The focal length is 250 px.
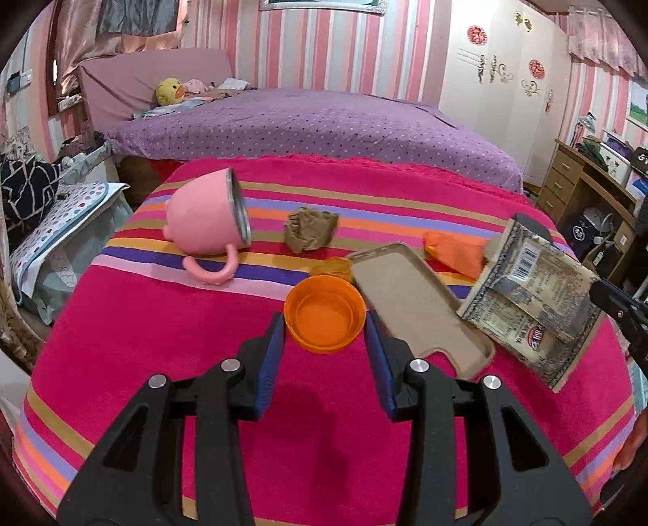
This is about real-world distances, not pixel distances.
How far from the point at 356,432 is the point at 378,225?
213 millimetres

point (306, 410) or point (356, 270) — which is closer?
point (306, 410)

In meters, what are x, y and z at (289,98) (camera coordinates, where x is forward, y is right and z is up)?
(1.326, -0.211, 0.988)

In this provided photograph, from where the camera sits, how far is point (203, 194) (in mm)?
187

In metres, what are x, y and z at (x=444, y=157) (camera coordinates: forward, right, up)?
(0.836, 0.466, 0.389)

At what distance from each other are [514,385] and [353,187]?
29.6 cm

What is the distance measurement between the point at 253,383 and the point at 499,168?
3.741 feet

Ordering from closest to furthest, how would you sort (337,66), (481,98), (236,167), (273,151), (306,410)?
(306,410) → (236,167) → (273,151) → (481,98) → (337,66)

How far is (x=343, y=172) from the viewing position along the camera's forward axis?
1.128 feet

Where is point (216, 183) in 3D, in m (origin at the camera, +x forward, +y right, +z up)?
(0.190, -0.090, 0.062)

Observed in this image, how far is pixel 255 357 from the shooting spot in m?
0.081

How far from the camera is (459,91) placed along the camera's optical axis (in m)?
1.632

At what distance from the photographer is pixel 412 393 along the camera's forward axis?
2.59 inches

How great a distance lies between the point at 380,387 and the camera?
0.076m

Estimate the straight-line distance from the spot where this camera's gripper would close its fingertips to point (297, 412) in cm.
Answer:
6.2

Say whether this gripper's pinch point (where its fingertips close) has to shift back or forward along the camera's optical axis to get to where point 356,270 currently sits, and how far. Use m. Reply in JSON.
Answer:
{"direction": "forward", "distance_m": 0.093}

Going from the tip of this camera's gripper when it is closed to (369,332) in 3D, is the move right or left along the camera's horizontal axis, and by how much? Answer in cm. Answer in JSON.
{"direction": "right", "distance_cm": 2.0}

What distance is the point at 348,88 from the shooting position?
227.2cm

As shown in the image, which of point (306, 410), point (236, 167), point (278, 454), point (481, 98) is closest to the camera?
point (278, 454)

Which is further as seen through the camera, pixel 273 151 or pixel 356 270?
pixel 273 151

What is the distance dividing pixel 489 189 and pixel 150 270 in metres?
0.529

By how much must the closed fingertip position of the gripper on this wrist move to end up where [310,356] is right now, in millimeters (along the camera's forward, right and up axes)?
(34, -9, -34)

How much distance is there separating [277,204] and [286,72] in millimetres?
2769

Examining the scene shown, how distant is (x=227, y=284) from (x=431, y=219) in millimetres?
248

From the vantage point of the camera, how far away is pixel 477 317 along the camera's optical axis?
0.173m

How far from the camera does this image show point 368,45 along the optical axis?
1906 mm
